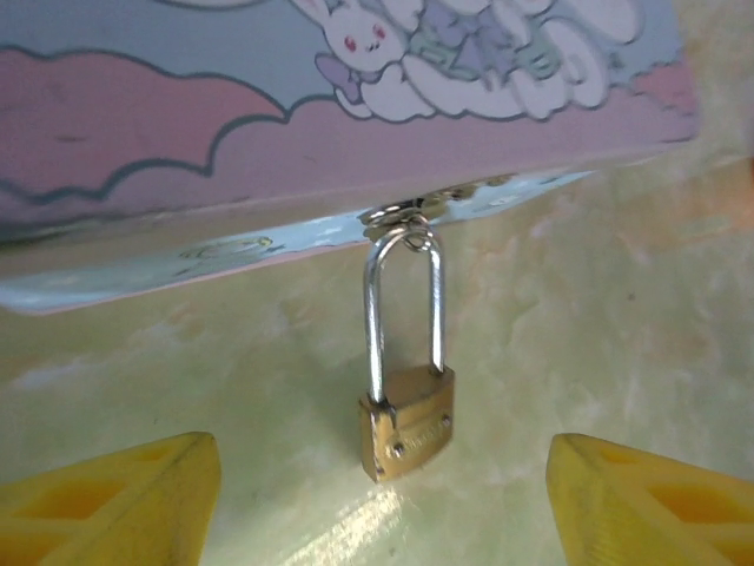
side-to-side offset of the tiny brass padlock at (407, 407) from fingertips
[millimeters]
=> 7 mm to the right.
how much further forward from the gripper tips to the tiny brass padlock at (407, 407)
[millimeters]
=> 24 mm.
